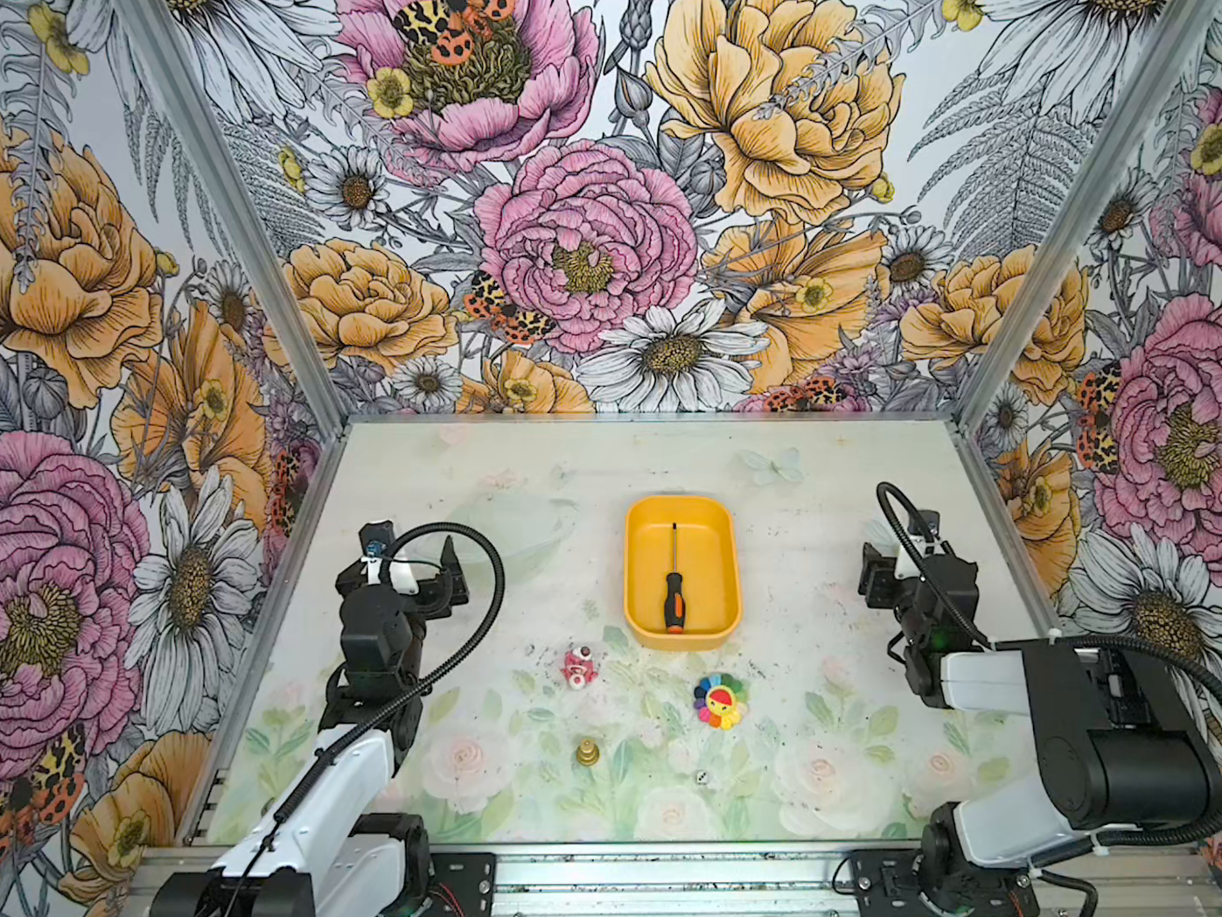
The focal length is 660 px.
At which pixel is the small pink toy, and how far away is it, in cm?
(579, 670), 87.9 cm
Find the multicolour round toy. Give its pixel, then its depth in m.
(720, 698), 0.881 m
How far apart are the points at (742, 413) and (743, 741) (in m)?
0.637
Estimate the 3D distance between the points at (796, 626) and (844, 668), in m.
0.085
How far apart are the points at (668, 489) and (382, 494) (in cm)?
48.4
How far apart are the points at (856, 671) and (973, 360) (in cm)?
62.4
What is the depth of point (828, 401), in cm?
126.9
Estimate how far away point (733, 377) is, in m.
1.216
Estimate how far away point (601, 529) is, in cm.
109.2
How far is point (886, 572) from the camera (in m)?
0.858
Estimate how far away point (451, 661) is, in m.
0.617
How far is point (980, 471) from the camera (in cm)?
122.7
